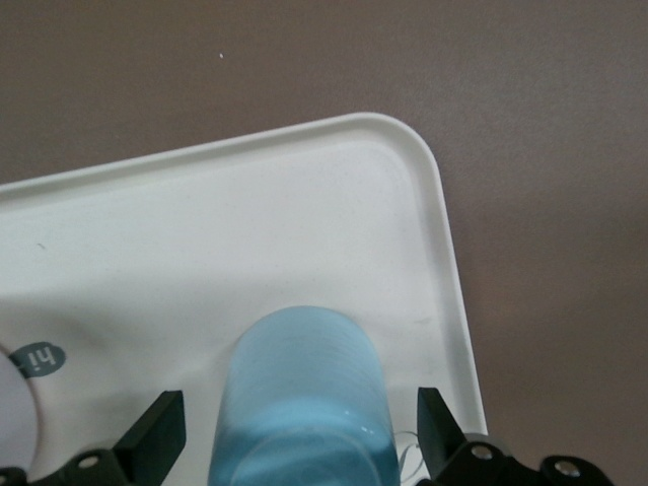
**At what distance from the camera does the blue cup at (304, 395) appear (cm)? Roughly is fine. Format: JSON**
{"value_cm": 11}

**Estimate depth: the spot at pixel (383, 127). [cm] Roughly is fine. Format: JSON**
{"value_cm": 18}

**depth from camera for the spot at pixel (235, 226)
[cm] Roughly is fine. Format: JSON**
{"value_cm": 18}

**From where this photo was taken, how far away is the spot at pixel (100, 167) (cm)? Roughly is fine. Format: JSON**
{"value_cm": 18}

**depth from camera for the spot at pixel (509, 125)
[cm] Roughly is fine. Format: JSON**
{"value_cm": 19}

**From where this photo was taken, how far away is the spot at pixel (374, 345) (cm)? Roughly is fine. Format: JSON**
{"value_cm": 19}

